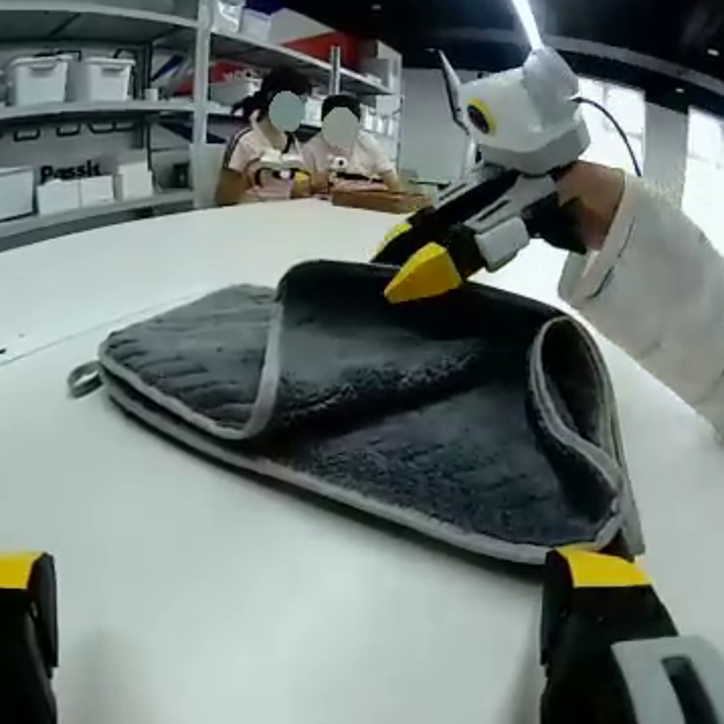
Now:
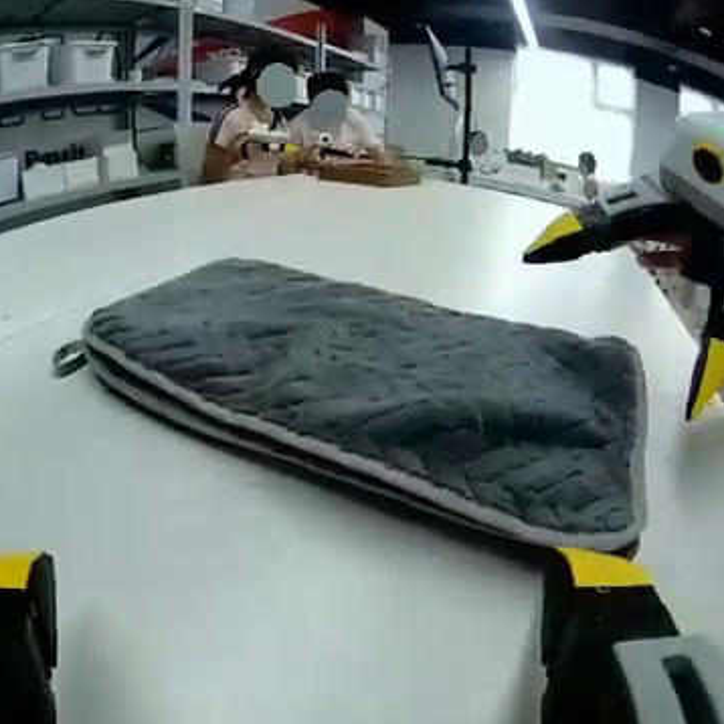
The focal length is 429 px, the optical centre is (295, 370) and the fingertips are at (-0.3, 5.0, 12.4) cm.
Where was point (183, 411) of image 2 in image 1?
[199, 436]
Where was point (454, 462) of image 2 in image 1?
[451, 483]
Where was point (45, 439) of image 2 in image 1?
[59, 459]
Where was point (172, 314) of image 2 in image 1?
[187, 339]
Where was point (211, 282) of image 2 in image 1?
[224, 307]
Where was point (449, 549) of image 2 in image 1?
[449, 564]
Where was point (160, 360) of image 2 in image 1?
[177, 387]
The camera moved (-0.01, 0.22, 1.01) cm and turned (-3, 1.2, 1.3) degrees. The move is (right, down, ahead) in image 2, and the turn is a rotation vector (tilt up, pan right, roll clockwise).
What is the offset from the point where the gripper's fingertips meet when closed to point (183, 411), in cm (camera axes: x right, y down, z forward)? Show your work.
In image 1: (199, 436)
Lens distortion: small
With the camera's turn undone = (199, 436) rotated by (3, -1.2, -1.3) degrees = (191, 416)
Disparity in x = 191 - 183 = 8 px, too small to triangulate
Estimated depth ≈ 21.2 cm
Right of the camera ≈ -5.7 cm
Down from the camera ≈ 2.1 cm
From the fingertips = (right, down, depth) - fingertips = (-5.7, 2.1, 21.2) - (-0.3, 5.0, 12.4) = (-5.4, -2.9, 8.8) cm
Between the fingers? no
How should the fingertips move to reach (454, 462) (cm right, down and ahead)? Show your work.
In image 1: (451, 483)
Lens distortion: too large to triangulate
Estimated depth ≈ 15.9 cm
Right of the camera ≈ 6.3 cm
Down from the camera ≈ 3.6 cm
From the fingertips = (right, down, depth) - fingertips = (6.3, 3.6, 15.9) - (-0.3, 5.0, 12.4) = (6.6, -1.4, 3.5) cm
Between the fingers? no
